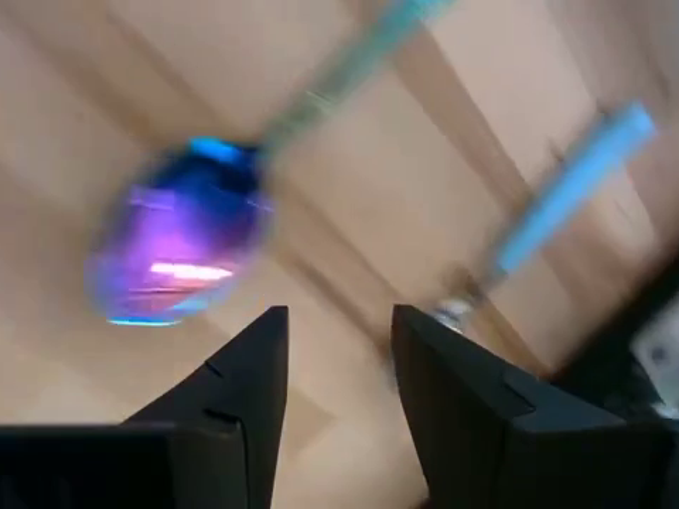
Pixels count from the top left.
Looking at this photo, what's the depth of the point at <190, 248>? I need it in cm. A rough figure will do. Just the number.
14

How far is the point at <583, 222> beyond the point at <464, 389> as seen from the camera? I need it in cm. A rough figure will do. Just the number.
15

The point at <580, 144> is how far from the camera? I need it in cm. A rough figure will do. Just the number.
21

Give the depth of the point at <150, 187> relative to the camera. I need it in cm. A rough figure will do. Just the number.
14

